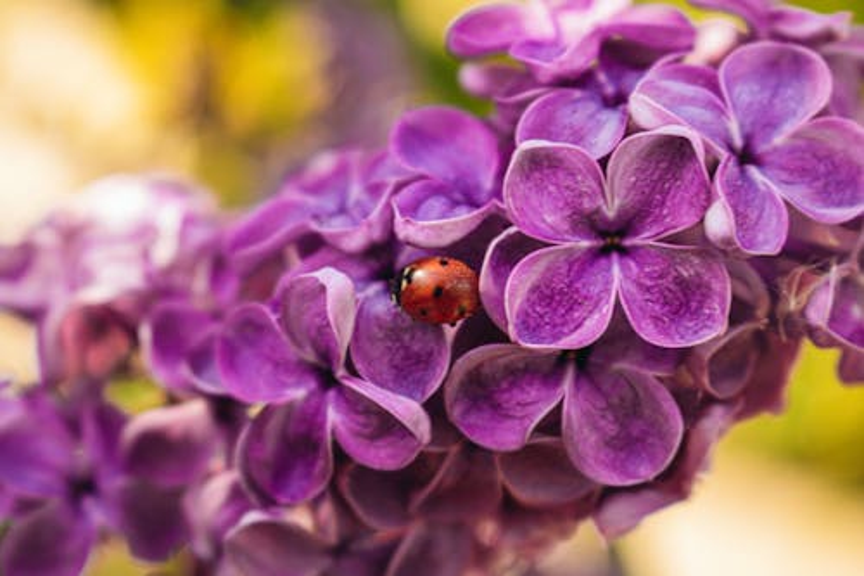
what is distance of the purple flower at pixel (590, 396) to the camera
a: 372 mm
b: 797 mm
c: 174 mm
c

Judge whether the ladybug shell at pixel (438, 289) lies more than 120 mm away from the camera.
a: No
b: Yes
b

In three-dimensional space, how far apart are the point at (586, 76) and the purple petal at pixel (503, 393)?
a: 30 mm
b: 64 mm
a

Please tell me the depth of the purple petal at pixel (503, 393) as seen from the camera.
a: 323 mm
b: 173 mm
b

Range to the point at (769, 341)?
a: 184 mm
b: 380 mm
a

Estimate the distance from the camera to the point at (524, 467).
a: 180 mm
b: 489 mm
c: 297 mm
a

